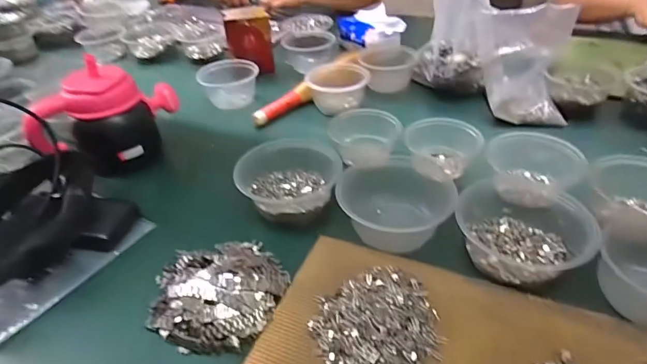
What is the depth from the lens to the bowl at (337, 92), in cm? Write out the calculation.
Opposite edges: (304, 80), (369, 80)
Actual span parallel to the image plane ≈ 12.2 cm
Apparent span = 369 - 304 = 65 px
Focal length ≈ 410 px
Distance = focal length * actual span / apparent span = 410 * 12.2 / 65 = 77.0 cm
